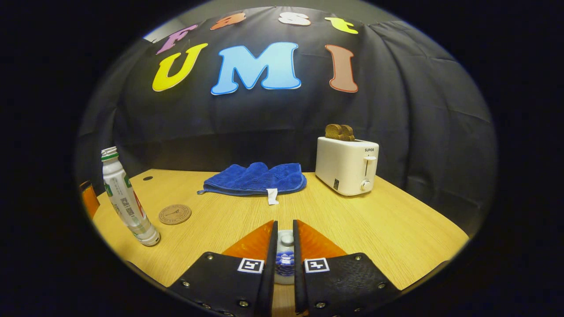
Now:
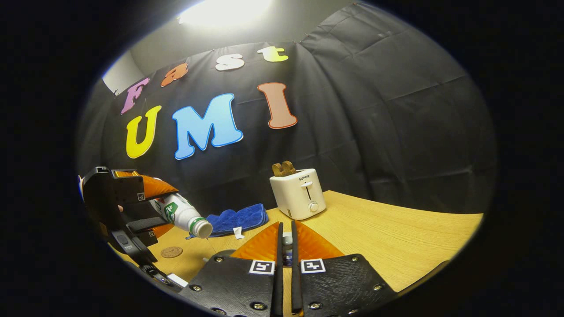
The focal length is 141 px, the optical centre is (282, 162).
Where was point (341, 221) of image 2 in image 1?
[390, 208]
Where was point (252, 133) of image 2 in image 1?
[310, 86]
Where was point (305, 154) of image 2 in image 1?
[356, 125]
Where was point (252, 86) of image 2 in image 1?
[318, 43]
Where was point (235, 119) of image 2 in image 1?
[295, 66]
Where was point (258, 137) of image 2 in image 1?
[315, 92]
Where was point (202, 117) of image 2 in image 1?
[255, 57]
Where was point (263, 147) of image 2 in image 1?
[318, 104]
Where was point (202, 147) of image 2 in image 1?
[249, 85]
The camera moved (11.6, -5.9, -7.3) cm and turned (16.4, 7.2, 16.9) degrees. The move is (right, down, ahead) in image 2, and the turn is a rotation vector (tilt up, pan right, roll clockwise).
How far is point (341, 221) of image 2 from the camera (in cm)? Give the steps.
Same point in image 1: (390, 208)
Lens distortion: too large to triangulate
Estimated depth ≈ 32.8 cm
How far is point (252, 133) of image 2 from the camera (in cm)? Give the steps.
Same point in image 1: (310, 86)
Lens distortion: too large to triangulate
Estimated depth ≈ 70.7 cm
